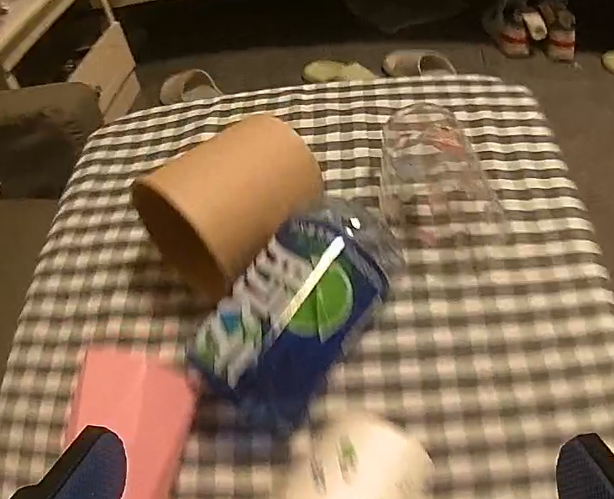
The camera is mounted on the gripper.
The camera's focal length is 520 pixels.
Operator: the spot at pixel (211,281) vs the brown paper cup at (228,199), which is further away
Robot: The spot at pixel (211,281).
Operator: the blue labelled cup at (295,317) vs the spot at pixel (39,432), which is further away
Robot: The spot at pixel (39,432).
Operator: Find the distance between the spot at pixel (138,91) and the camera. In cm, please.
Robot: About 140 cm.
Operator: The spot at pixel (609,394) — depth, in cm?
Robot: About 24 cm.
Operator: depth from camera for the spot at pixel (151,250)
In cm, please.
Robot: About 34 cm.
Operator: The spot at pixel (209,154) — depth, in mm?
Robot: About 277 mm.
